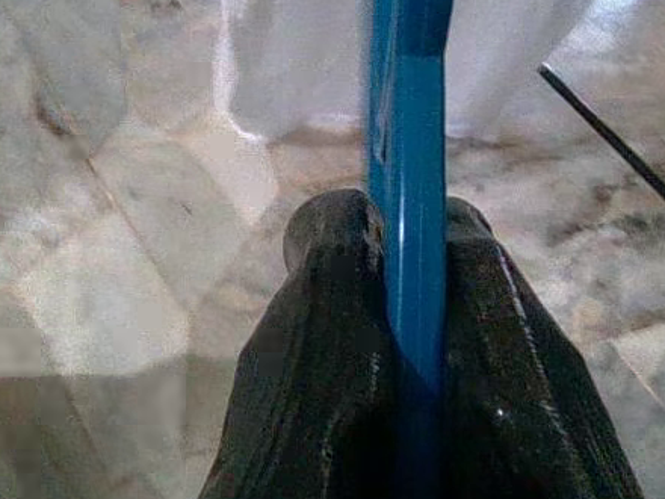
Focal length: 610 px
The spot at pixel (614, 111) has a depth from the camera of 0.99 m.
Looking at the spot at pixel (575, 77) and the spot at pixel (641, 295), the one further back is the spot at pixel (575, 77).
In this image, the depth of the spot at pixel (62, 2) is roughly 0.90 m.
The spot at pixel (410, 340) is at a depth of 0.07 m.
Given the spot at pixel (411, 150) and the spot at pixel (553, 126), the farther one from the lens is the spot at pixel (553, 126).
